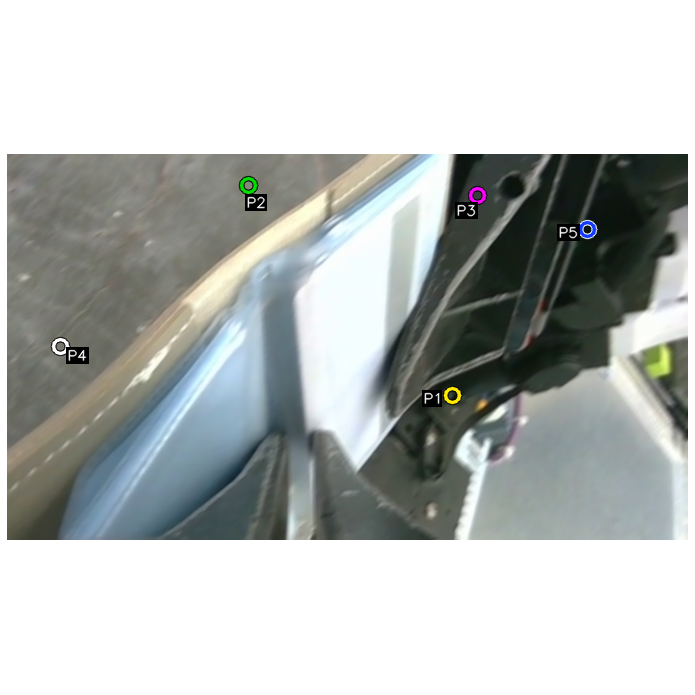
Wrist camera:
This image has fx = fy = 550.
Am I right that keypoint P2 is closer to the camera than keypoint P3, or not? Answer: No.
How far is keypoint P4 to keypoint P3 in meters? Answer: 0.214 m.
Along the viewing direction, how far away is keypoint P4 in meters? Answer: 0.273 m.
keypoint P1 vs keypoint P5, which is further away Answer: Keypoint P1.
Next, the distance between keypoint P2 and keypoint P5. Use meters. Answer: 0.232 m.
